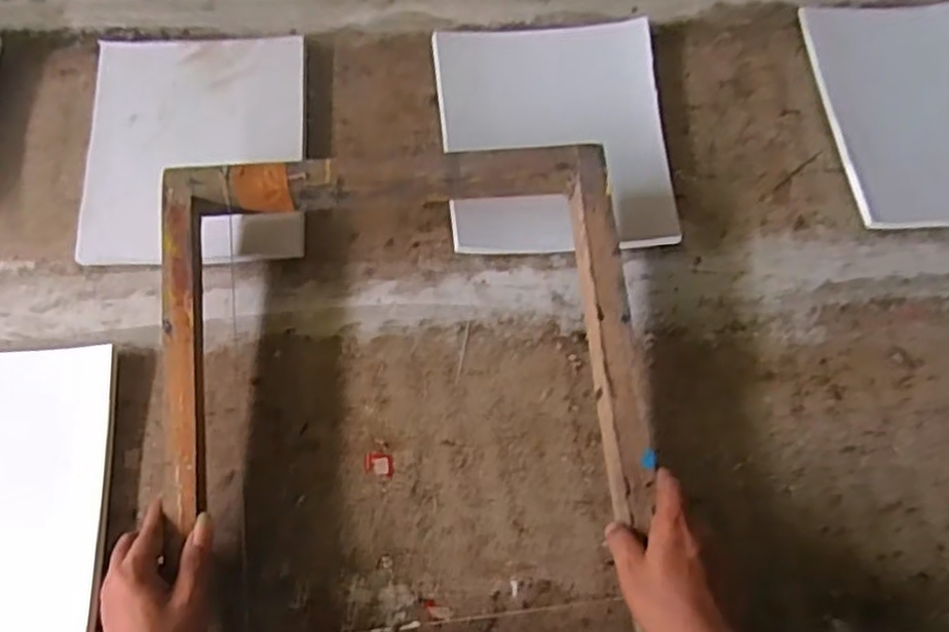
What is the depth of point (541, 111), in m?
0.734
